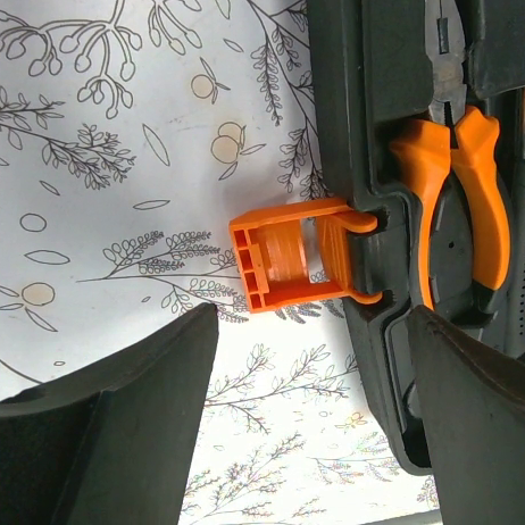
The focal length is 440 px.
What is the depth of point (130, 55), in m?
0.123
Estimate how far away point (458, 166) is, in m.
0.166
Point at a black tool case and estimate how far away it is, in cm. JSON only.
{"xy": [371, 65], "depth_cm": 12.7}
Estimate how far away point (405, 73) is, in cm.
13.0
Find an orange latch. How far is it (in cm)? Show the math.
Location: (267, 238)
Edge pixels: (301, 202), (308, 301)
Apparent size = √((308 − 301)² + (301 − 202)²) = 99 px
Actual size ≈ 3.6 cm
Distance = focal length × actual size / apparent size = 440 × 3.6 / 99 = 16.0 cm
